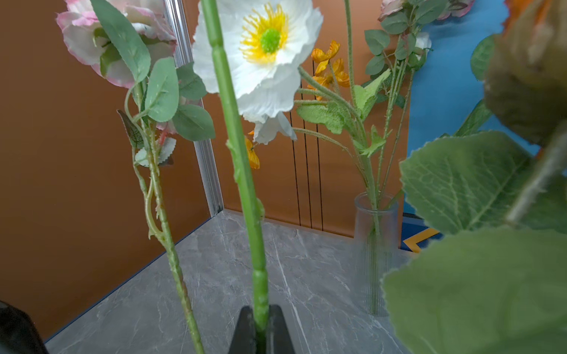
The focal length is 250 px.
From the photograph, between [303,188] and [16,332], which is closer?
[16,332]

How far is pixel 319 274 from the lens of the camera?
0.573m

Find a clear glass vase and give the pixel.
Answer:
(375, 254)

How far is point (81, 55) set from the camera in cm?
17.3

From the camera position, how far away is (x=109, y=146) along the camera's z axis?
1.967 feet

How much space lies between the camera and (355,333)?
446 millimetres

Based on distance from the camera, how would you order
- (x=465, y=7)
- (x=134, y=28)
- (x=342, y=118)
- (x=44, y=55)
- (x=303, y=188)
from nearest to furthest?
(x=134, y=28) → (x=342, y=118) → (x=465, y=7) → (x=44, y=55) → (x=303, y=188)

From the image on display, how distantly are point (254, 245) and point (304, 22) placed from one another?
3.41 inches

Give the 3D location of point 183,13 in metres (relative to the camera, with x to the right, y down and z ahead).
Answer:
(-0.295, -0.452, 0.707)

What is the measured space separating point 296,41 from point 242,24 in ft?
0.097

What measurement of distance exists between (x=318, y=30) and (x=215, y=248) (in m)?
0.672

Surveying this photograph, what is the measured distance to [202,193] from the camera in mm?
886

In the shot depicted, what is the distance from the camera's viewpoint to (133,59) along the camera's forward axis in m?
0.153

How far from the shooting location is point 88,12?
0.146 m

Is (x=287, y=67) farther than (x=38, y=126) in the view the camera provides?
No

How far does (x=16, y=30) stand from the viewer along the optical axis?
43.5 cm

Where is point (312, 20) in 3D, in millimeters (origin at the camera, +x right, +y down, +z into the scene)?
(11, -59, 102)

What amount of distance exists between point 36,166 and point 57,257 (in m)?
0.199
